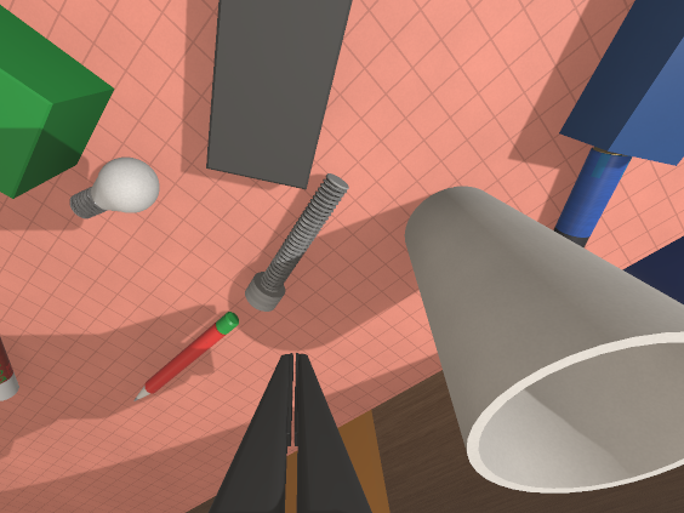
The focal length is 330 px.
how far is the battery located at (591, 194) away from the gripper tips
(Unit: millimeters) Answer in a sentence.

The separation between the fingertips and the battery located at (591, 194) measures 146 millimeters.

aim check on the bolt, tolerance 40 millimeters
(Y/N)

Y.

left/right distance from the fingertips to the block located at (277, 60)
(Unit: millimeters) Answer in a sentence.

Measured left/right from the fingertips, the block located at (277, 60) sits 5 millimeters left.

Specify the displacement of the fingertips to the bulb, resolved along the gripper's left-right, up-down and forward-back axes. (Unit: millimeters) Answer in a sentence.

Using the gripper's own axes, the move from the fingertips to the bulb is 70 millimeters left, 55 millimeters up and 36 millimeters forward.

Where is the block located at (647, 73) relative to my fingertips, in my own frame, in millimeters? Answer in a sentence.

The TCP reaches the block located at (647, 73) after a tool-frame translation of 119 millimeters right, 96 millimeters up and 34 millimeters forward.

